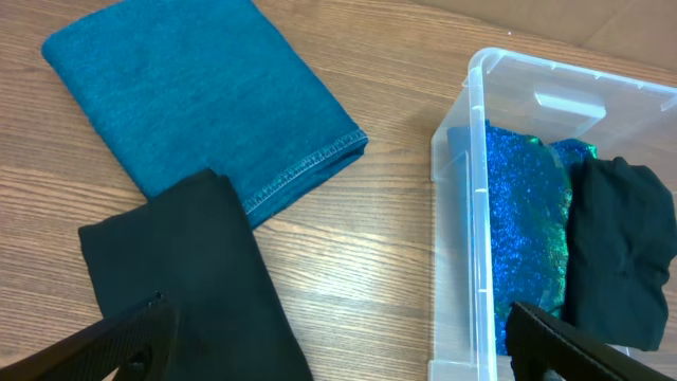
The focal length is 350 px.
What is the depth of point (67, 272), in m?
0.329
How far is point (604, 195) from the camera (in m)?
0.364
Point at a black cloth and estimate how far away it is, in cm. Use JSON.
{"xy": [175, 249], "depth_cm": 28.2}
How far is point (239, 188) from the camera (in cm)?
32.9
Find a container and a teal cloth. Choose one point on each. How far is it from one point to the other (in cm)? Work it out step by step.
Container: pixel (548, 100), depth: about 38.0 cm
Teal cloth: pixel (201, 95), depth: about 35.7 cm
Gap across the image: about 37.7 cm
Depth gap = 38.0 - 35.7 = 2.3 cm
Total distance = sqrt(gap across the image^2 + depth gap^2) = sqrt(37.7^2 + 2.3^2) = 37.8 cm
